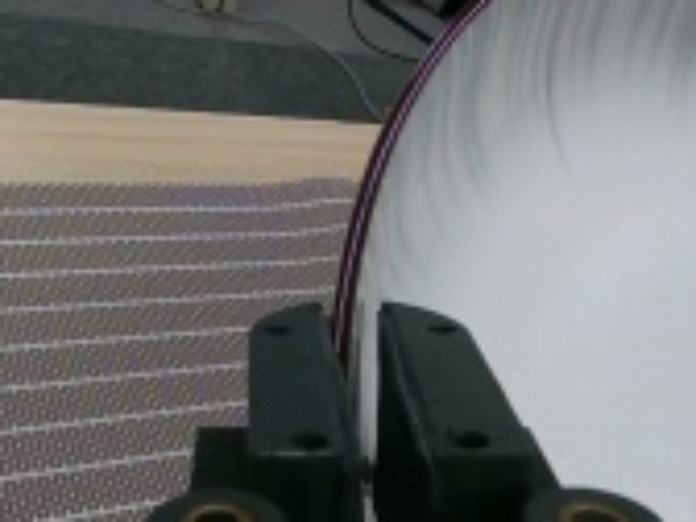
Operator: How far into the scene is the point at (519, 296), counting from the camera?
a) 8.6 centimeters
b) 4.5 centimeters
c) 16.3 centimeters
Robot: c
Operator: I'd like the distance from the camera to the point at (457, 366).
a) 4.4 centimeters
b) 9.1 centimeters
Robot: b
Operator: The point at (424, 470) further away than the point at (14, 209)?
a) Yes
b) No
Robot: b
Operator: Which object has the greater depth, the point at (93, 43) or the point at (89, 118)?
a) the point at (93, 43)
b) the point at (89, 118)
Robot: a
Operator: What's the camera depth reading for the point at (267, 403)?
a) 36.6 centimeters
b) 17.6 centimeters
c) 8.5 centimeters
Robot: c
